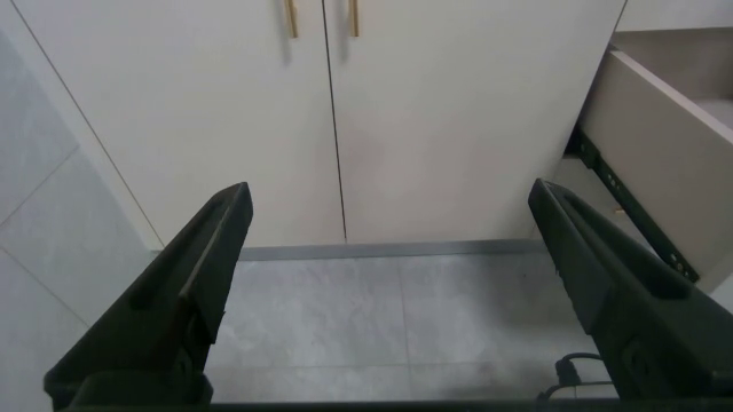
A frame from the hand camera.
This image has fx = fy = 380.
Operator: closer one? the spot at 580,95 / the spot at 397,16
Reply in plain English.
Robot: The spot at 397,16 is the nearer one.
Operator: The spot at 580,95 and the spot at 15,286: distance? Reply in plain English.
Robot: I get 86.2 cm.
Operator: Between the spot at 451,393 and the spot at 15,286, which is nearer the lens? Reply in plain English.
Robot: The spot at 15,286, it seems.
Operator: what depth is the spot at 565,93 at
Reply in plain English.
Robot: I'd say 59.3 cm.
Operator: Tell me whether the spot at 472,259 is closer to the camera than the spot at 402,343. (Y/N)
Robot: N.
Operator: What's the spatial distance between the spot at 402,343 and the spot at 565,93? Reply in plain English.
Robot: Somewhere around 58.0 cm.
Operator: Straight-line distance, the spot at 397,16 to the spot at 451,393? Reply in plain English.
Robot: I'd say 68.0 cm.
